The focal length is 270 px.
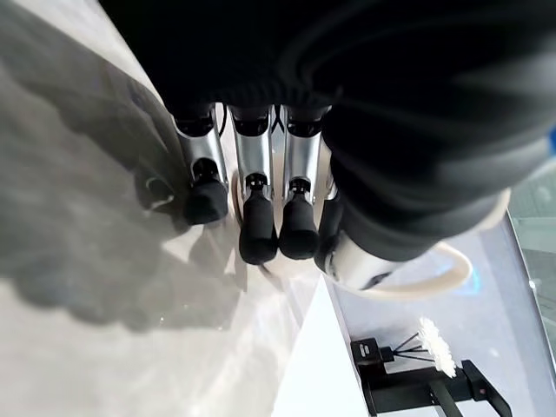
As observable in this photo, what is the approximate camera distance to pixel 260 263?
0.125m

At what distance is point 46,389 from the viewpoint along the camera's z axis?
67 mm

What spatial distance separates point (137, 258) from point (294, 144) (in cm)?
8.2

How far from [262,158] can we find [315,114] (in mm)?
36

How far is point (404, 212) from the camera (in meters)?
0.067

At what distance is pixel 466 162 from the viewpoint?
5.2cm

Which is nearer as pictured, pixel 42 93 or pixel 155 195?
pixel 42 93

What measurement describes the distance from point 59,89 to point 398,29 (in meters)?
0.104

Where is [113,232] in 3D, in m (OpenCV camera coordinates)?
(-0.059, 0.003, 0.094)

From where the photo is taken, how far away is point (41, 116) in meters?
0.082

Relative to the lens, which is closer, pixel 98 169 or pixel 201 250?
pixel 98 169

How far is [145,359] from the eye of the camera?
0.093 m

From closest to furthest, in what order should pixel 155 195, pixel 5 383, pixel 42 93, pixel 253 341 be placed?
pixel 5 383
pixel 42 93
pixel 155 195
pixel 253 341

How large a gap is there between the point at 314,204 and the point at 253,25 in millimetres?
98

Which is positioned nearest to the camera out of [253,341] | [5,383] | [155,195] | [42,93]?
[5,383]

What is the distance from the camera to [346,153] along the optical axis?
2.64 inches

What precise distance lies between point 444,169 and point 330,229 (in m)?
0.073

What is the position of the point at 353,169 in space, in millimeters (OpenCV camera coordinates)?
(18, -14, 69)

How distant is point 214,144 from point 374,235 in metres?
0.079

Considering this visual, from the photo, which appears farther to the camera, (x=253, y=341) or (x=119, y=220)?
(x=253, y=341)

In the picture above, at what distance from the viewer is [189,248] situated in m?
0.128

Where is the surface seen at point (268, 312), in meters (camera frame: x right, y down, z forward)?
(-0.011, 0.061, 0.190)

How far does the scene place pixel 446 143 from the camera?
51 millimetres
